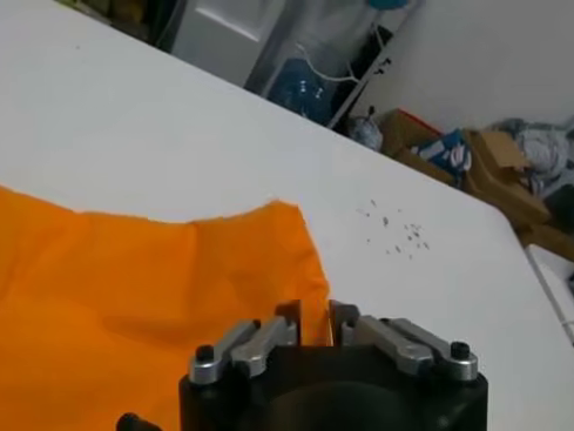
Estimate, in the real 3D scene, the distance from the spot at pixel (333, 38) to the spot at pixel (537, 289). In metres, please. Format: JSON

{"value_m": 1.500}

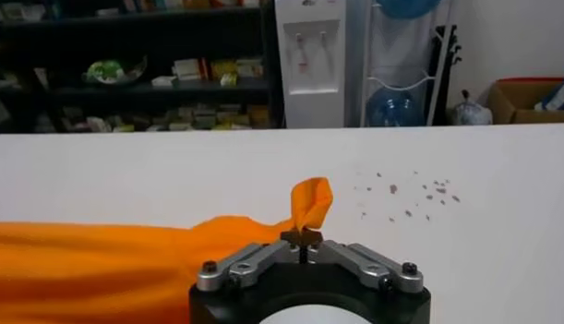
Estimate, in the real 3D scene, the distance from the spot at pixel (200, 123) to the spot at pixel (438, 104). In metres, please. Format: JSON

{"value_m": 1.371}

